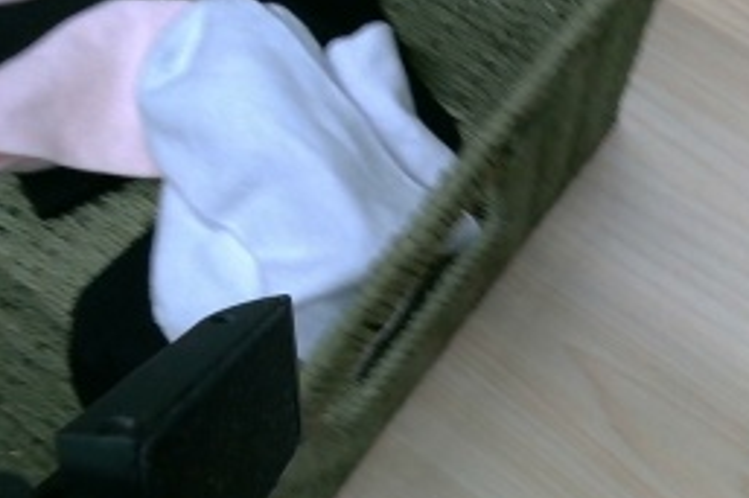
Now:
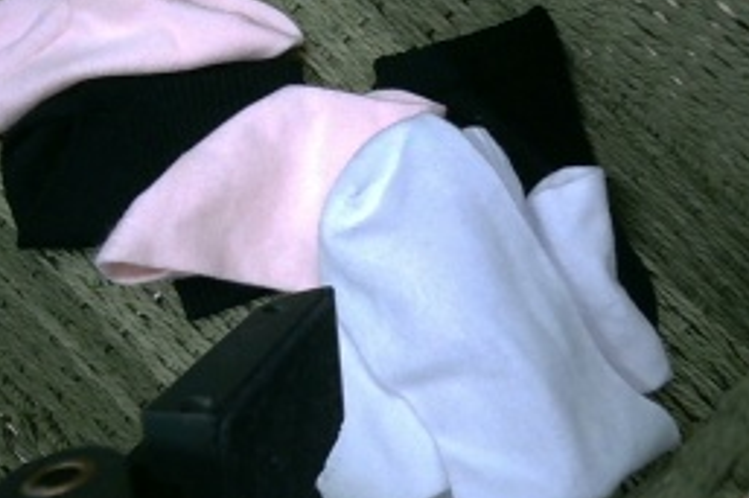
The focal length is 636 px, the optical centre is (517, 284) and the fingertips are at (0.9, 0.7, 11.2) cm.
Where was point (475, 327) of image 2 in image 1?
[267, 134]
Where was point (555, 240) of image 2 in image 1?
[347, 79]
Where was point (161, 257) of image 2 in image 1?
out of view
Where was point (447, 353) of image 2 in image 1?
[248, 164]
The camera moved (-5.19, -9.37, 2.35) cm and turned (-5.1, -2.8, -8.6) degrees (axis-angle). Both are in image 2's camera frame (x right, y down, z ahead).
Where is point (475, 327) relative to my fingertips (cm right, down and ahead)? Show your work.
Match in image 1: (267, 134)
Lens distortion: small
With the camera's turn undone = (267, 134) rotated by (5.1, 2.8, 8.6) degrees = (325, 42)
Disparity in y = 42 - 327 = -285 px
Pixels from centre = 42 - 284 = -242 px
Depth = (focal length * move down - pixels from centre * move ahead) / disparity = (636 * (-9.37) - (-242) * 2.35) / (-285) = (-5959.32 - (-568.7)) / (-285) = -5390.62 / (-285) = 18.9 cm
Right of the camera = (x - centre x) * depth / focal length = (475 - 517) * 18.9 / 636 = -1.2 cm
Down from the camera = (y - centre y) * depth / focal length = (327 - 284) * 18.9 / 636 = 1.3 cm
Offset = (right, down, depth) - fingertips = (-1.2, 1.3, 18.9) - (0.9, 0.7, 11.2) = (-2.1, 0.6, 7.7) cm
Between the fingers? no
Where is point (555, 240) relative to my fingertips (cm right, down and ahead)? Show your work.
Match in image 1: (347, 79)
Lens distortion: small
With the camera's turn undone = (347, 79) rotated by (5.1, 2.8, 8.6) degrees = (412, -4)
Disparity in y = -4 - 240 = -244 px
Pixels from centre = -4 - 284 = -288 px
Depth = (focal length * move down - pixels from centre * move ahead) / disparity = (636 * (-9.37) - (-288) * 2.35) / (-244) = (-5959.32 - (-676.8)) / (-244) = -5282.52 / (-244) = 21.6 cm
Right of the camera = (x - centre x) * depth / focal length = (555 - 517) * 21.6 / 636 = 1.3 cm
Down from the camera = (y - centre y) * depth / focal length = (240 - 284) * 21.6 / 636 = -1.5 cm
Offset = (right, down, depth) - fingertips = (1.3, -1.5, 21.6) - (0.9, 0.7, 11.2) = (0.4, -2.2, 10.4) cm
Between the fingers? no
